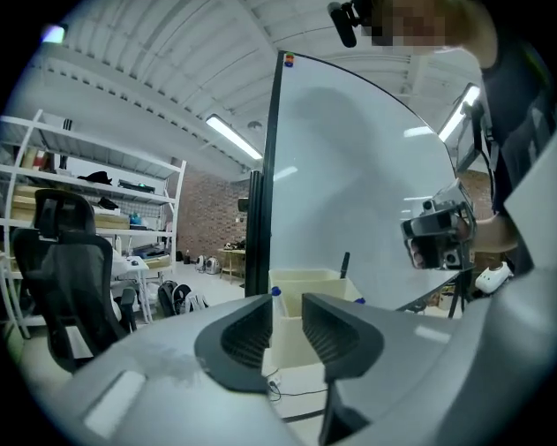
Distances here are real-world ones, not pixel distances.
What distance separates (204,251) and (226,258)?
2.553 ft

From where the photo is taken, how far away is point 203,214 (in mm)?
3708

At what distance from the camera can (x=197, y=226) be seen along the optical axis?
3717 mm

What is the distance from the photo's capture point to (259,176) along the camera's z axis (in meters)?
0.210

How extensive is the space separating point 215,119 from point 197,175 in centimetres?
302.4

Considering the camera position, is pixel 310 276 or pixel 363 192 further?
pixel 363 192

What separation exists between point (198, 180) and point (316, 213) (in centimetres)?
457.9

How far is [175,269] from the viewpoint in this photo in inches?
55.97

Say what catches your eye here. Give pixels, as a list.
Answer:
- black marker (345, 265)

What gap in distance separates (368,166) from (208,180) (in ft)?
14.174

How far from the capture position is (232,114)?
1659 mm

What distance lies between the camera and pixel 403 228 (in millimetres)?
142

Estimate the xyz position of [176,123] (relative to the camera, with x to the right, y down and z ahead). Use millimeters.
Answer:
(-1681, -1638, 1580)

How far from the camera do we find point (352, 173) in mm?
249

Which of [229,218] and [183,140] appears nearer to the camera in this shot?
[183,140]

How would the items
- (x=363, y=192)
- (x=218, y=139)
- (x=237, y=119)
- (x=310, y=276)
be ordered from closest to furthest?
(x=310, y=276)
(x=363, y=192)
(x=237, y=119)
(x=218, y=139)

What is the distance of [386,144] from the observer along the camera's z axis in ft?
0.929

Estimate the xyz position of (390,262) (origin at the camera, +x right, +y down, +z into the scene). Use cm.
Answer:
(25.6, 9.0, 24.1)
